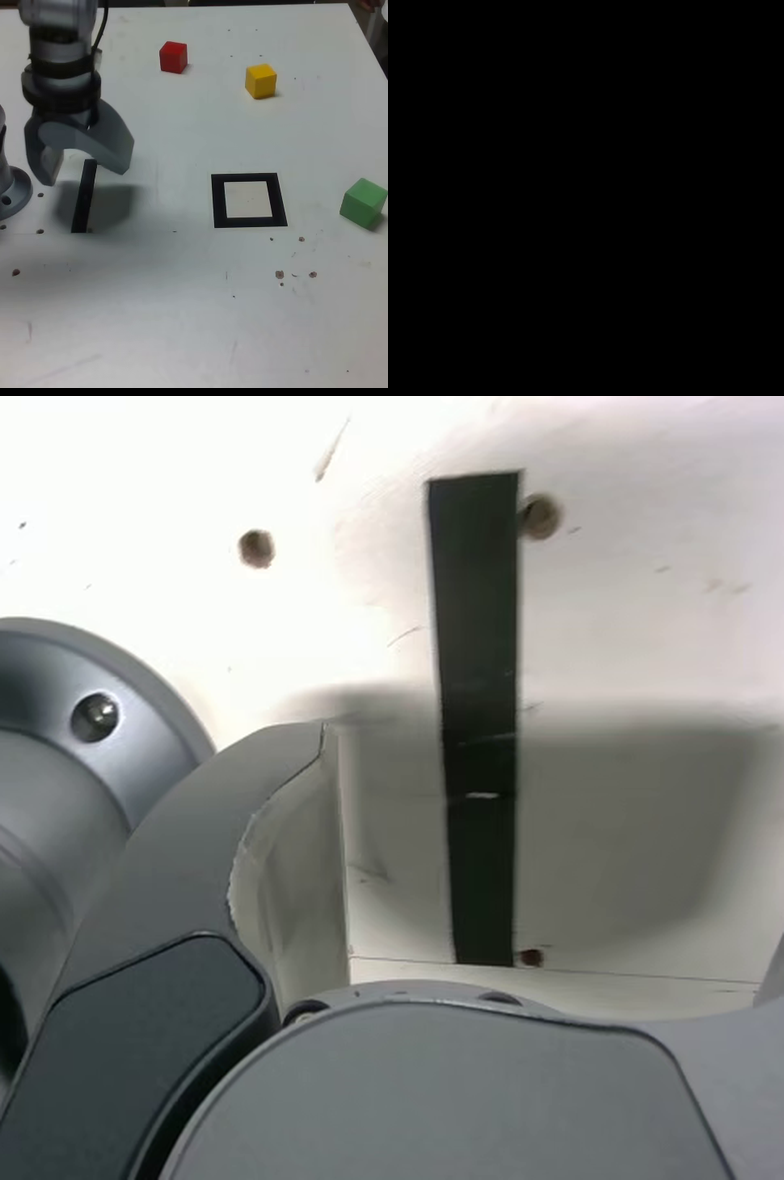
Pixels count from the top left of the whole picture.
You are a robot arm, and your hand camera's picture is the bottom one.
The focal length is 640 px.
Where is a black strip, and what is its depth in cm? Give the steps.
Pixel: (477, 709)
Edge pixels: (441, 717), (516, 718)
Size in the image = √((516 − 441)² + (718 − 717)²) = 75 px
Actual size ≈ 1.9 cm
Distance from the camera = focal length × actual size / size in the image = 640 × 1.9 / 75 = 16.2 cm
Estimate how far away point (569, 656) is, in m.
0.15
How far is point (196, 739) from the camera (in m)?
0.18
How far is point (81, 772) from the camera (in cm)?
16.6
